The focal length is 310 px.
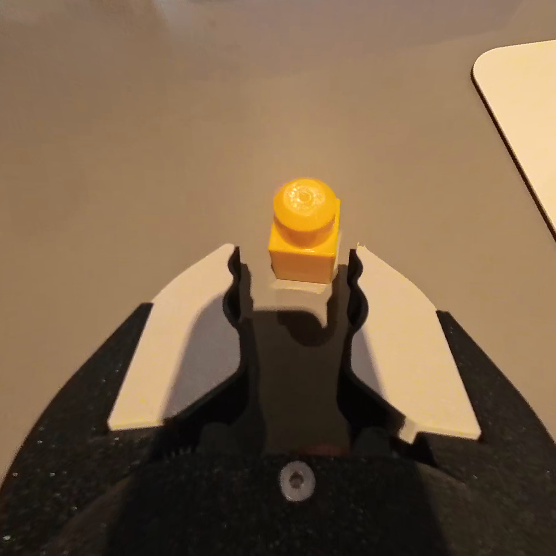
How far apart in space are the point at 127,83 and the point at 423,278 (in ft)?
0.88

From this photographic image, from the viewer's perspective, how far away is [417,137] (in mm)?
202

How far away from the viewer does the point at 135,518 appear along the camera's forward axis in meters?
0.05

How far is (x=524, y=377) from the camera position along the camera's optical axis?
14.4 cm

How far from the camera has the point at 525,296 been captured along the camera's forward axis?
6.20 inches

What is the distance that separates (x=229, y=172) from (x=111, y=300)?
108 millimetres

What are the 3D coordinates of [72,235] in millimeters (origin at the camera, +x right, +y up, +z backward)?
(-129, 28, -200)

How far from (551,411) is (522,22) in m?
0.30

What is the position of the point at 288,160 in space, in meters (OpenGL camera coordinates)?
(0.008, 0.081, -0.206)

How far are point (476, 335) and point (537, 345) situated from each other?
0.03 metres

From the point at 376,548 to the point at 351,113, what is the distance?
9.33 inches

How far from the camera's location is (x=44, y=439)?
0.06 m

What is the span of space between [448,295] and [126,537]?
0.544ft

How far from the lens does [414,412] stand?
65 millimetres

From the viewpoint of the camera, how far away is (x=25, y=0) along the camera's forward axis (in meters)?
0.30

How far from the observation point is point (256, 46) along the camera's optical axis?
25.1 centimetres

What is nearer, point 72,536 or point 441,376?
point 72,536

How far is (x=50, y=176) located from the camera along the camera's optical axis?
0.721 feet

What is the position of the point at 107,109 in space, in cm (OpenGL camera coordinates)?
(-13.0, 13.1, -23.9)
